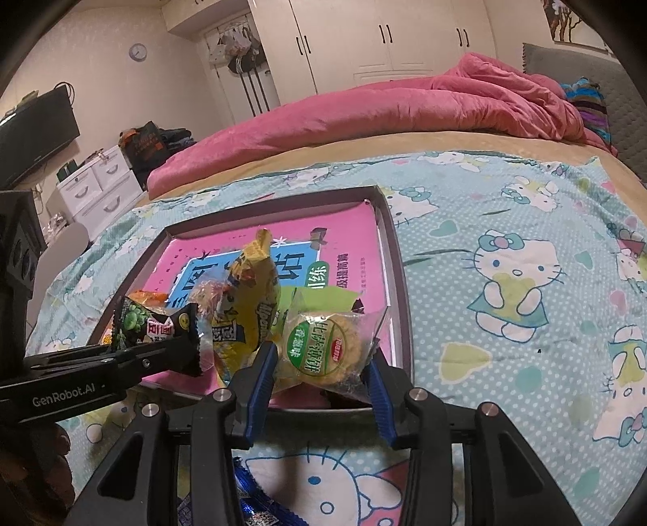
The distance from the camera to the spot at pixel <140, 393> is 162 mm.
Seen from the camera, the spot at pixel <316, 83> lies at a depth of 1878 mm.
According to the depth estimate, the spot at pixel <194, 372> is 149 mm from the camera.
